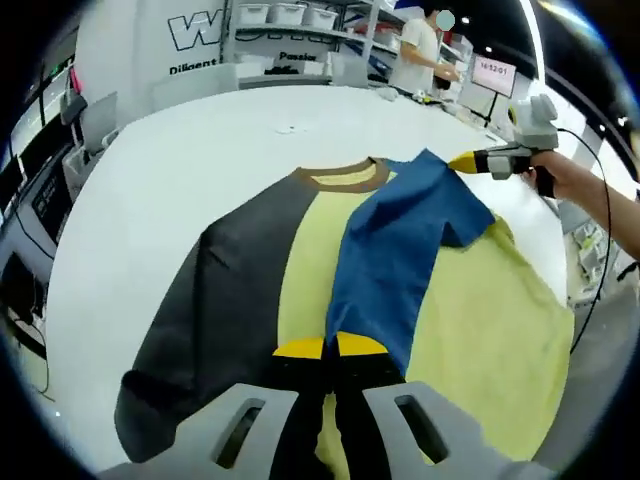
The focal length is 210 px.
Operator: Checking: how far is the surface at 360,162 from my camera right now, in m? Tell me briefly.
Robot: About 0.30 metres from the camera.
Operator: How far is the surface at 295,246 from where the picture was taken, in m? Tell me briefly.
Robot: Roughly 0.18 metres from the viewpoint.
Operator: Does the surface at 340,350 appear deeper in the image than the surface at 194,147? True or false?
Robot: False
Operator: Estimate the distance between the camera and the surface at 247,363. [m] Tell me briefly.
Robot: About 0.11 metres.
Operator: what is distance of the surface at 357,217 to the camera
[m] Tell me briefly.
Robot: Roughly 0.18 metres from the viewpoint.
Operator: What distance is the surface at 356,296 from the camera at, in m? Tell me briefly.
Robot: Maybe 0.14 metres.
